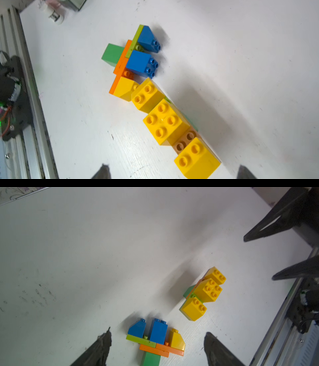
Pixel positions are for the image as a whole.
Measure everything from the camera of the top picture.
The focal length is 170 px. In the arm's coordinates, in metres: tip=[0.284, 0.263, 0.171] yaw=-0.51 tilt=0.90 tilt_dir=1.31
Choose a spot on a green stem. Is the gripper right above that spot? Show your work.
Green stem: pixel (136, 40)
Going straight down, the gripper lands at: (193, 168)
Error right in the image ≈ -0.102 m
Error up in the image ≈ 0.185 m
Image right, in the arm's axes = (cos(yaw), sin(yaw)) = (cos(-0.51), sin(-0.51)) = (0.873, -0.488)
Image up, in the arm's axes = (-sin(yaw), cos(yaw)) = (0.488, 0.873)
Move = error right × image right + error up × image up = -0.102 × (0.873, -0.488) + 0.185 × (0.488, 0.873) = (0.001, 0.211) m
Goal = tip + move = (0.284, 0.263) + (0.001, 0.211) = (0.285, 0.474) m
Distance to move = √(0.001² + 0.211²) = 0.211 m
Lined up (within 0.02 m)? 0.211 ≥ 0.02, so no
